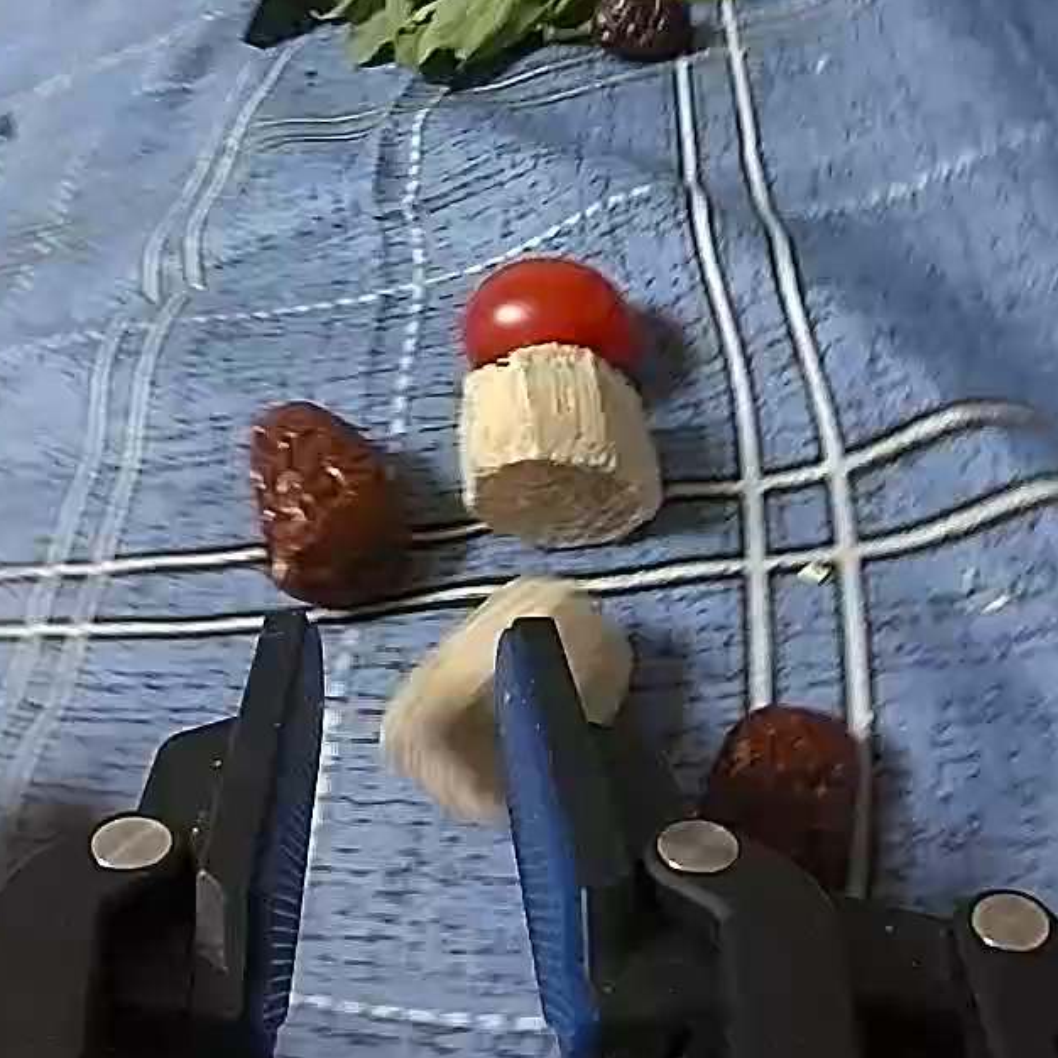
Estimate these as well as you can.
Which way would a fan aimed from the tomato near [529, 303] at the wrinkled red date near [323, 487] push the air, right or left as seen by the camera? left
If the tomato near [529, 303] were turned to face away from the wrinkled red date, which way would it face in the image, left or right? right
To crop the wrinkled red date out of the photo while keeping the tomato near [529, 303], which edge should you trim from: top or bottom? bottom
